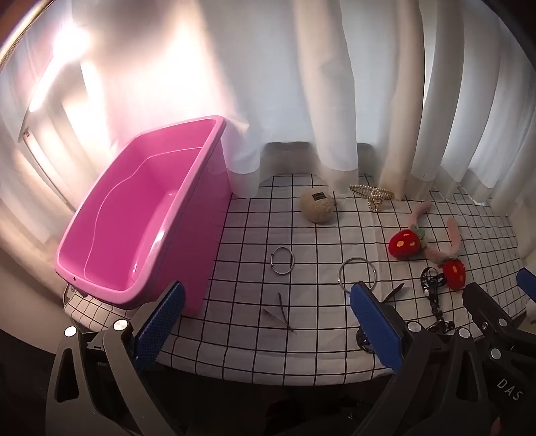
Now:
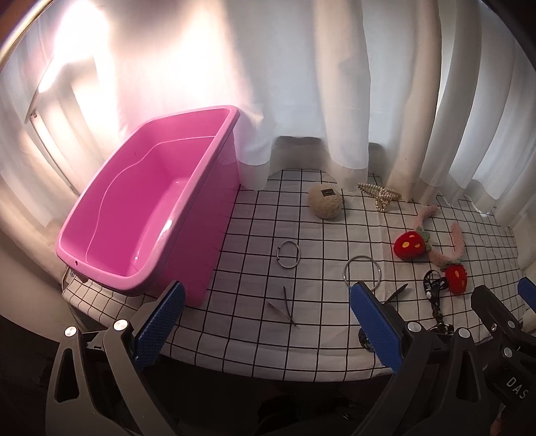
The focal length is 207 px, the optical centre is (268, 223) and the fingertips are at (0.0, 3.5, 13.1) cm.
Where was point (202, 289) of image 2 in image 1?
[199, 298]
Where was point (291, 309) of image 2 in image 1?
[287, 314]
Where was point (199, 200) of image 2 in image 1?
[189, 210]
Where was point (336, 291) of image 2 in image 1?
[332, 294]
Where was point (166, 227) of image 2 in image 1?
[158, 238]
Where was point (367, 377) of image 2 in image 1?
[367, 379]
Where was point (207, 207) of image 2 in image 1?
[198, 218]
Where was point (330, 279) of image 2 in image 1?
[325, 283]
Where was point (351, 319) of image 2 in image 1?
[348, 322]
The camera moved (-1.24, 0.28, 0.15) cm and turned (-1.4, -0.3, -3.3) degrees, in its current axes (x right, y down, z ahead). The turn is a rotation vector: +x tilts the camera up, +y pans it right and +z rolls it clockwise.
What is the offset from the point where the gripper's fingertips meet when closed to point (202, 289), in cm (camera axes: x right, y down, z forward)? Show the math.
Match in image 1: (199, 298)
Lens distortion: small
Corrected for the turn = (199, 298) rotated by (1.4, 0.3, 3.3) degrees = (197, 288)
Parallax in x = 197 − 202 = -5 px, too small to triangulate
Depth by eye ≈ 30.7 cm
Right of the camera ≈ -10.7 cm
Down from the camera ≈ 10.6 cm
From the fingertips = (right, down, depth) − fingertips = (-10.7, 10.6, 30.7) − (0.0, 3.5, 13.1) = (-10.7, 7.1, 17.6) cm
Between the fingers? no
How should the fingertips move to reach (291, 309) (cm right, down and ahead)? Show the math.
Match in image 1: (287, 314)
Lens distortion: small
Corrected for the turn = (287, 314) rotated by (1.4, 0.3, 3.3) degrees = (283, 309)
Parallax in x = 283 − 291 = -8 px, too small to triangulate
Depth by eye ≈ 30.3 cm
Right of the camera ≈ 3.6 cm
Down from the camera ≈ 13.4 cm
From the fingertips = (right, down, depth) − fingertips = (3.6, 13.4, 30.3) − (0.0, 3.5, 13.1) = (3.6, 9.9, 17.2) cm
Between the fingers? no
